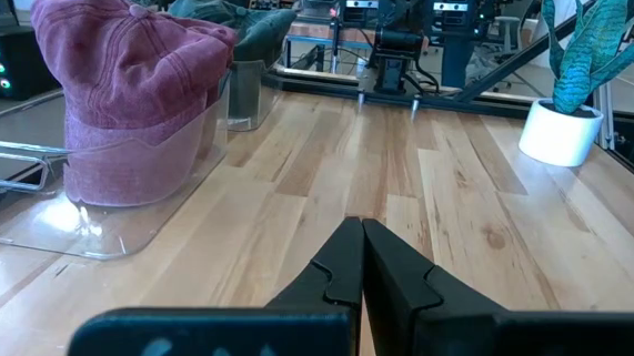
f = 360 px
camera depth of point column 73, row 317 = 10.7 inches.
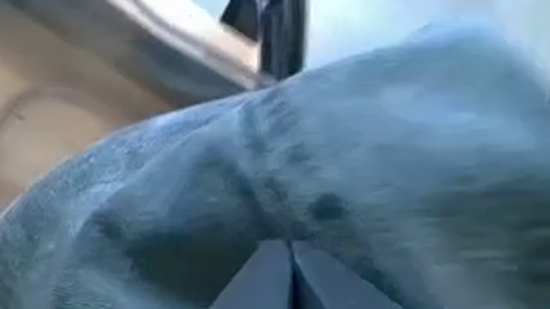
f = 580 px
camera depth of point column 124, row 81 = 9.8 inches.
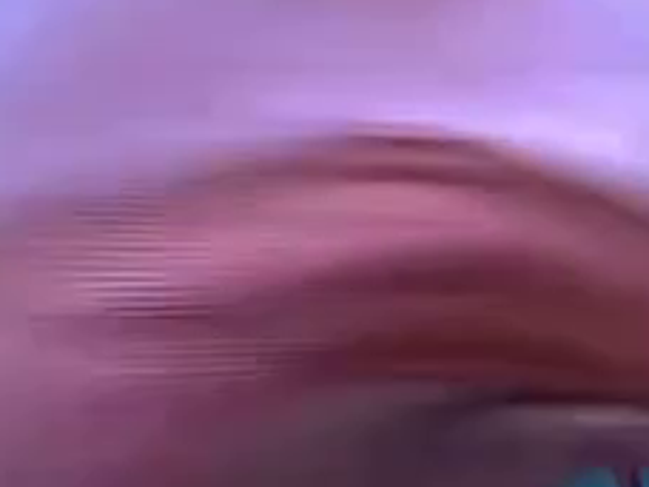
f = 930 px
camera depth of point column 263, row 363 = 5.4 inches.
